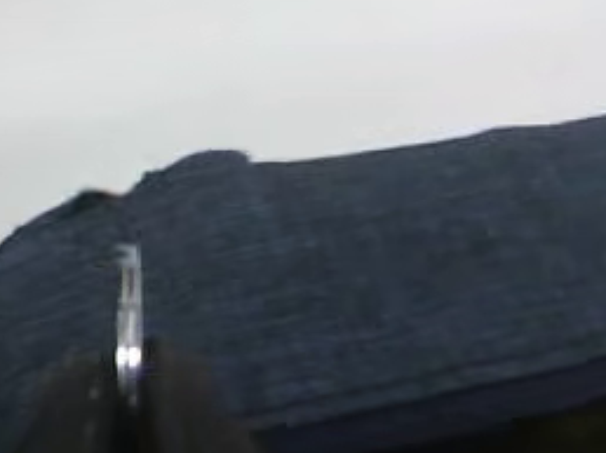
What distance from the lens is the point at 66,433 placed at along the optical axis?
9.5cm

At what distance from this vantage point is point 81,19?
21.51 inches

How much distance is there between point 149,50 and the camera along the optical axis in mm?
541

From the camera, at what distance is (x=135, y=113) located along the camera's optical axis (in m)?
0.507

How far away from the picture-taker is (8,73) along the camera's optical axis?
0.507m

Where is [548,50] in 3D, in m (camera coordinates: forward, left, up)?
(0.604, -0.122, 0.089)

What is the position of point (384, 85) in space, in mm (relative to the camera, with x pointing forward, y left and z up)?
(557, -38, 67)

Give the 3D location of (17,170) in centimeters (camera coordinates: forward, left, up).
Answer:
(46.6, 11.8, 2.3)

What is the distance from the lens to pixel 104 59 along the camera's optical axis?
0.529 metres

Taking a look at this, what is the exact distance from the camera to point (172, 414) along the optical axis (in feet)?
0.327

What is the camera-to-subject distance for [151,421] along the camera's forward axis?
10.0cm

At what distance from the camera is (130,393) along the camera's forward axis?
0.104 meters
